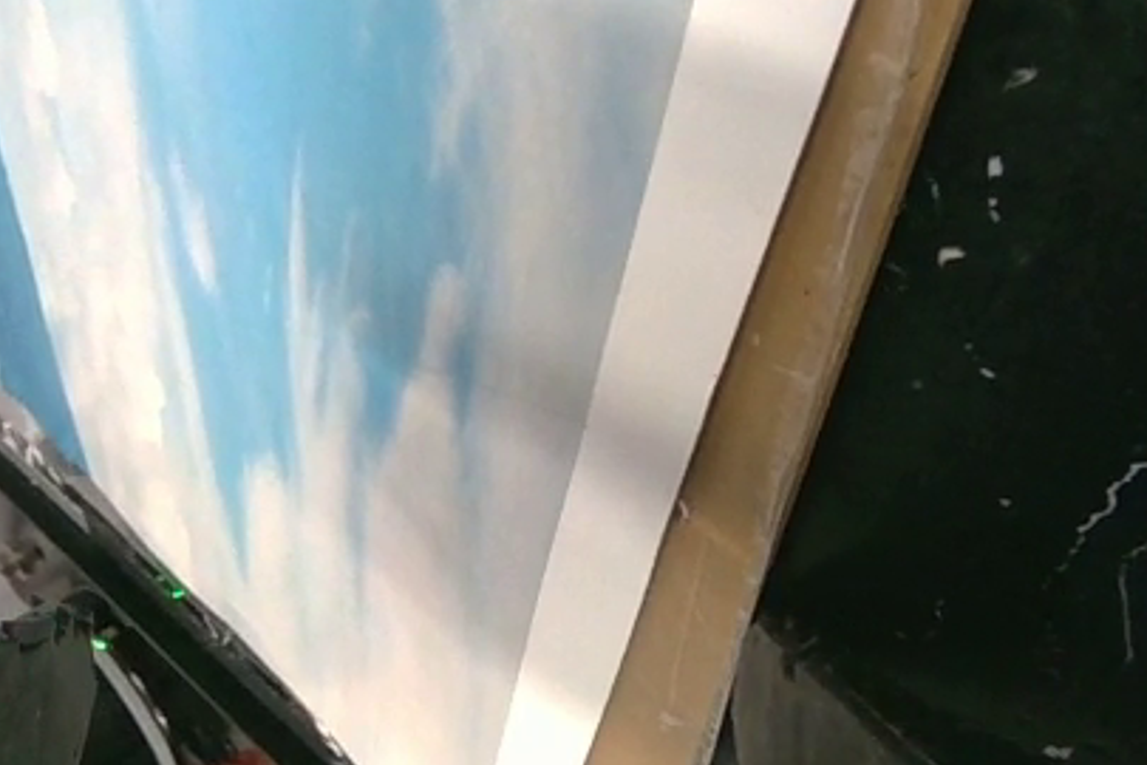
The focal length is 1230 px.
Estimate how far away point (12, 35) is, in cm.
21.3
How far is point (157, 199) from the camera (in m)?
0.204
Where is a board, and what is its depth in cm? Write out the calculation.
Position in the image: (766, 446)
Edges: (725, 359), (832, 397)
Size in pixels = √((832 - 725)² + (397 - 359)²) = 114 px
Real size ≈ 1.2 cm
Distance from the camera = focal length · real size / size in pixels = 1230 · 1.2 / 114 = 12.9 cm
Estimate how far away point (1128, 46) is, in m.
0.086
